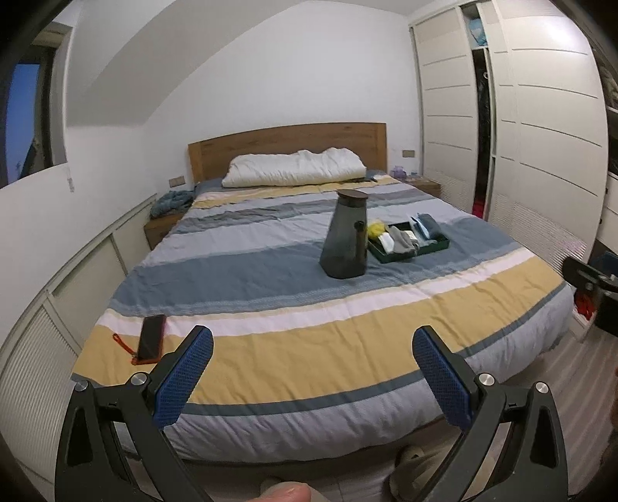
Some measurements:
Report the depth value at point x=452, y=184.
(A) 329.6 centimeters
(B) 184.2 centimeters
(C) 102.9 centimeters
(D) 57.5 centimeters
B
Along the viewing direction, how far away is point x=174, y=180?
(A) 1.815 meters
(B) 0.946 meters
A
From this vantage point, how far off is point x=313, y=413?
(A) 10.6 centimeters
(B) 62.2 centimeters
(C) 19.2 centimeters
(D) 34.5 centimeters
D
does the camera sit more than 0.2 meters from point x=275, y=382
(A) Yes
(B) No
A
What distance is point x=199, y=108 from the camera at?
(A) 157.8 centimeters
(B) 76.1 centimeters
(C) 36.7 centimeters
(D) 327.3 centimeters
A
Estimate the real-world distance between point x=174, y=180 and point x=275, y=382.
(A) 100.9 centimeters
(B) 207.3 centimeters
B
